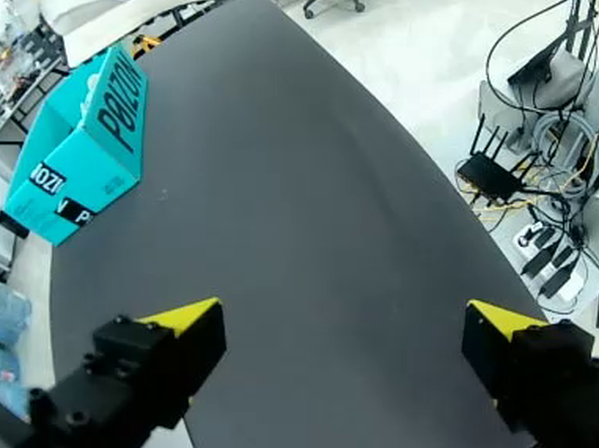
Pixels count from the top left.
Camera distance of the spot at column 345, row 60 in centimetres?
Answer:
Around 171.7 cm
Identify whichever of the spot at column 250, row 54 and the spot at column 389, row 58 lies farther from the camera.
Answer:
The spot at column 389, row 58
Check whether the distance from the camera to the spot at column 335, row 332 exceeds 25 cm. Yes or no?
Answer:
Yes
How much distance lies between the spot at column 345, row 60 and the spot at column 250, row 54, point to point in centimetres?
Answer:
Around 128.8 cm
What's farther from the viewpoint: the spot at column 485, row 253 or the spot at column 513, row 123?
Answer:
The spot at column 513, row 123
